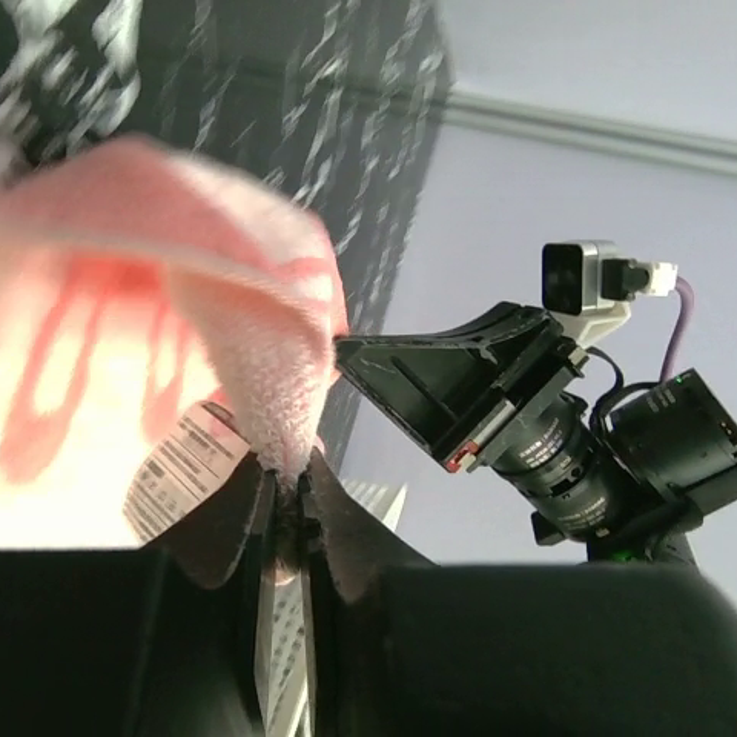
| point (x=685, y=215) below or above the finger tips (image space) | Above. |
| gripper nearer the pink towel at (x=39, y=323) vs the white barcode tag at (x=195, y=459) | The white barcode tag. |
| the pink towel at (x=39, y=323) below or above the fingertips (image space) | Above. |
